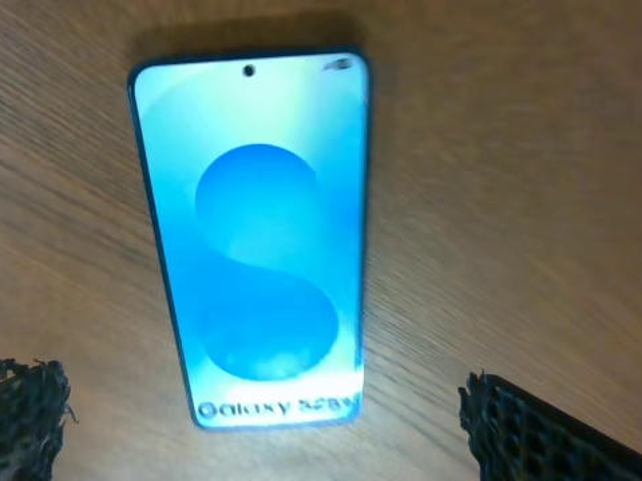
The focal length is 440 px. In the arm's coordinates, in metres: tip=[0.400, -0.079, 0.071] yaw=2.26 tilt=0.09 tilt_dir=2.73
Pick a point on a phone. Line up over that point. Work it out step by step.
Phone: at (250, 120)
Where the gripper would land: (257, 254)
Gap right in the picture ~ -0.002 m
Gap up in the picture ~ 0.048 m
Picture right, in the arm's axes = (cos(yaw), sin(yaw)) = (cos(2.26), sin(2.26)) = (-0.636, 0.772)
Picture up, in the arm's axes = (-sin(yaw), cos(yaw)) = (-0.772, -0.636)
Move = gap right * picture right + gap up * picture up = -0.002 * (-0.636, 0.772) + 0.048 * (-0.772, -0.636) = (-0.036, -0.032) m
Goal = tip + move = (0.400, -0.079) + (-0.036, -0.032) = (0.364, -0.111) m
Distance to move = sqrt((-0.036)**2 + (-0.032)**2) = 0.048 m
Lined up to begin with (within 0.02 m)? 0.048 >= 0.02, so no
